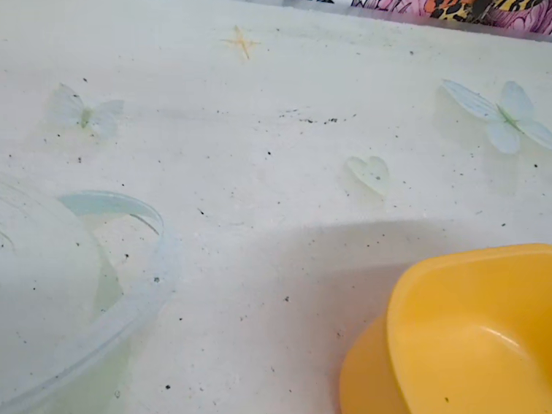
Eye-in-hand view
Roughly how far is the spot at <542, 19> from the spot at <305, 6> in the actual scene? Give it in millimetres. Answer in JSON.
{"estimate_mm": 342}
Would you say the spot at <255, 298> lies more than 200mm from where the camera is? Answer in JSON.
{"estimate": true}
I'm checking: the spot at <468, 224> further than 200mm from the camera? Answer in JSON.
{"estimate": true}
